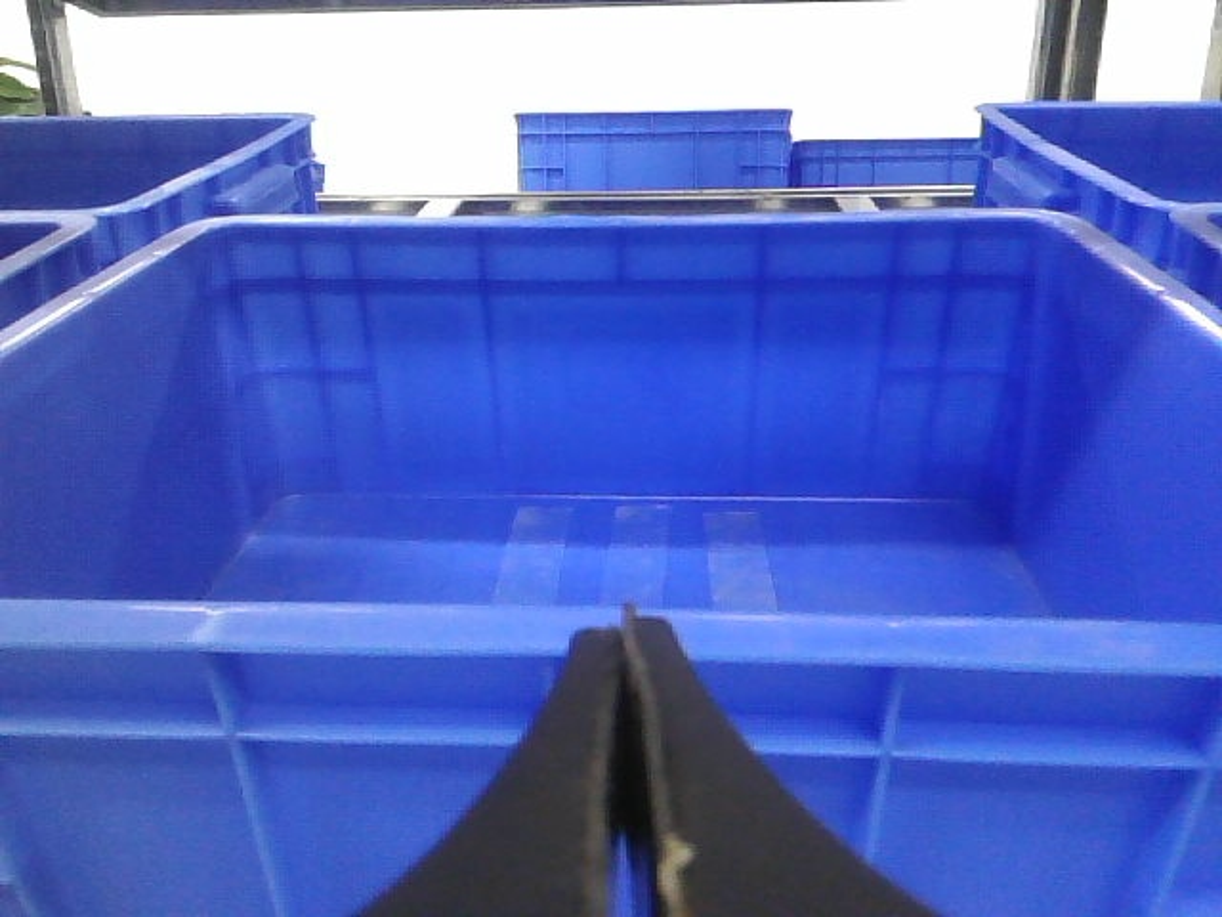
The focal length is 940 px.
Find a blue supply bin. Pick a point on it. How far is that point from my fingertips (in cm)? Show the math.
Where the fingertips would meet: pixel (629, 694), depth ≈ 11.7 cm
Blue supply bin: pixel (634, 151), depth ≈ 144.5 cm
Ahead = object depth − fingertip depth = 144.5 − 11.7 = 132.8 cm
Right of the fingertips ≈ 4.2 cm
Down from the fingertips ≈ -46.8 cm
Straight-line distance = √(ahead² + right² + down²) = √(132.8² + 4.2² + (-46.8)²) = 140.9 cm
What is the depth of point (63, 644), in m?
0.189
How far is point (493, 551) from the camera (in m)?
0.489
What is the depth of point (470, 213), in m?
1.103
